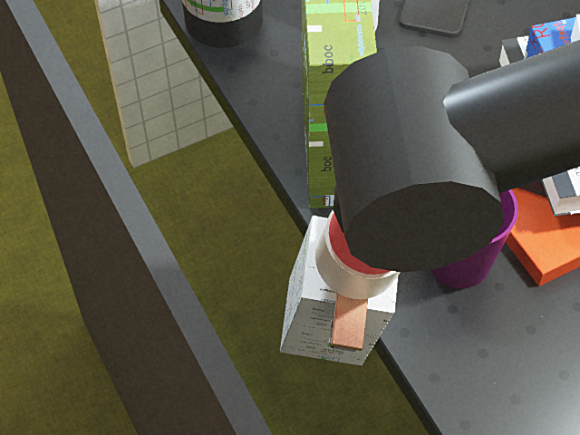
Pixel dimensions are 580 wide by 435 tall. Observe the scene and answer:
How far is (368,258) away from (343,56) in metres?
0.336

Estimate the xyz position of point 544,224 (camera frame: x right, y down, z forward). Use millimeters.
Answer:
(243, 7, 1098)

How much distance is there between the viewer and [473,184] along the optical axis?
2.052 feet

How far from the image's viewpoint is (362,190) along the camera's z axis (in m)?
0.637

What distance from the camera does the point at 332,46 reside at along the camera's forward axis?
977mm

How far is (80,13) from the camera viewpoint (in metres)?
2.151

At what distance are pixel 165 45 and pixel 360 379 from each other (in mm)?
586

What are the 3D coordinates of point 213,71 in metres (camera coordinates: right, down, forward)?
(-0.083, -0.159, 1.245)

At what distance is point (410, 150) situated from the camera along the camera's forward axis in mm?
631

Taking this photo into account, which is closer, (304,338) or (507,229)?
(304,338)

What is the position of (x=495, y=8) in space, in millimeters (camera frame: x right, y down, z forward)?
(231, -235, 1291)

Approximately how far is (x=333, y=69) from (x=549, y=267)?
286mm

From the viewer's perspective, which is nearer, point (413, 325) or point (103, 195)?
point (103, 195)

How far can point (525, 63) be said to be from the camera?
2.154 feet

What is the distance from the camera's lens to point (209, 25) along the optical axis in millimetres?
1238

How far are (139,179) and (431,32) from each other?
2.594ft

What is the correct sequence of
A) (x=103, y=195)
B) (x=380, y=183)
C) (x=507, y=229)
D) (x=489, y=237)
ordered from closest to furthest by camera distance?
(x=380, y=183), (x=489, y=237), (x=103, y=195), (x=507, y=229)

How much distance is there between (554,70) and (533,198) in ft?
1.587

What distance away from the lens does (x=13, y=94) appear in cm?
126.3

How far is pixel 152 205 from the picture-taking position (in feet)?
6.232

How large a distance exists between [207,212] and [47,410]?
1.369 feet

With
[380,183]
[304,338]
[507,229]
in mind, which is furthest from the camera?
[507,229]

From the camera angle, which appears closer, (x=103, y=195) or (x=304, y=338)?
(x=103, y=195)
